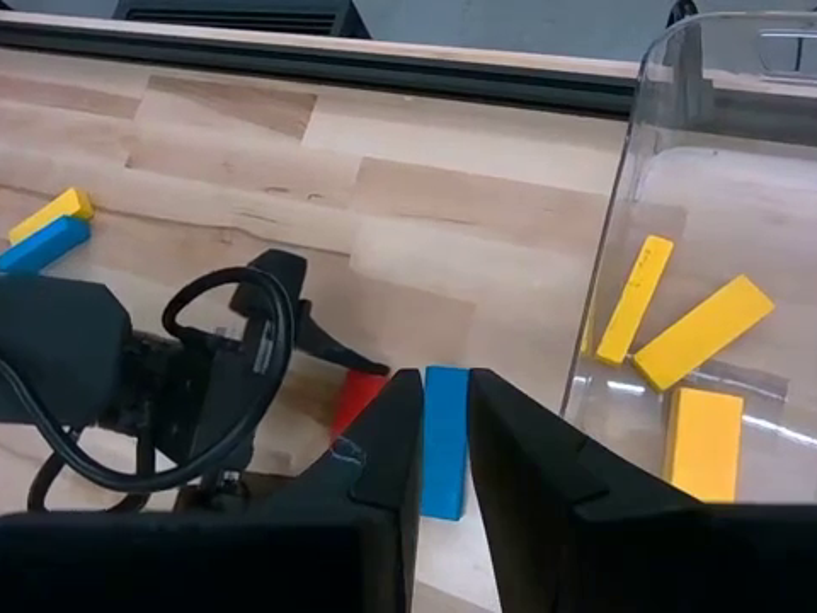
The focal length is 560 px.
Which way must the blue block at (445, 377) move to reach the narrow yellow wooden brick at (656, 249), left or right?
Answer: right
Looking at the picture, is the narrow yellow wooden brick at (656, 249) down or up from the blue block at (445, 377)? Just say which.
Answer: up
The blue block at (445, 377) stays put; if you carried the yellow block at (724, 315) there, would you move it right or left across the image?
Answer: left
